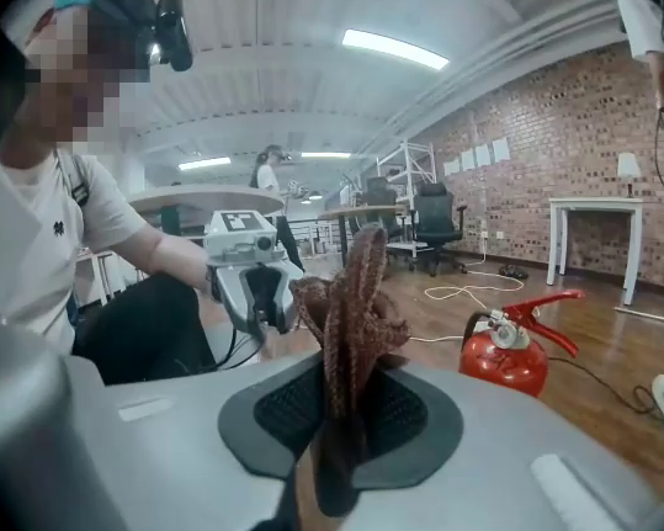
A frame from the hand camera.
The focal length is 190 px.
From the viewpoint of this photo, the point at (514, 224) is 152.3 cm away.
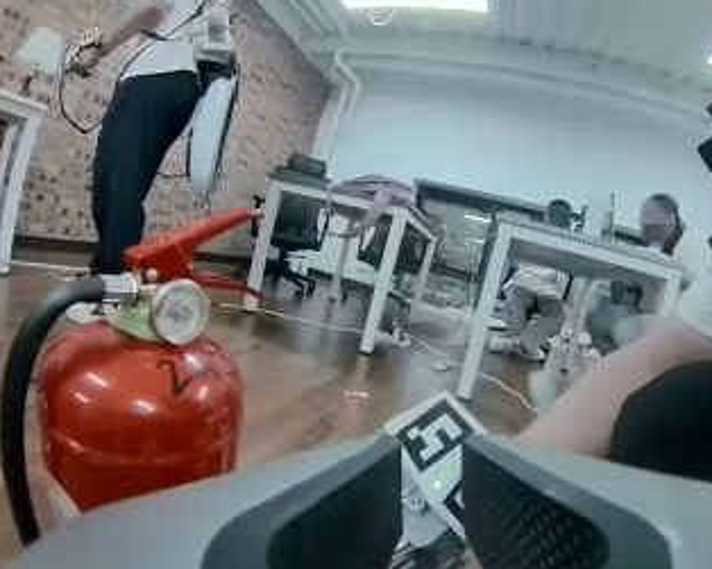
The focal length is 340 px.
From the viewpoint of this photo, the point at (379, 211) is 129.1 cm away.
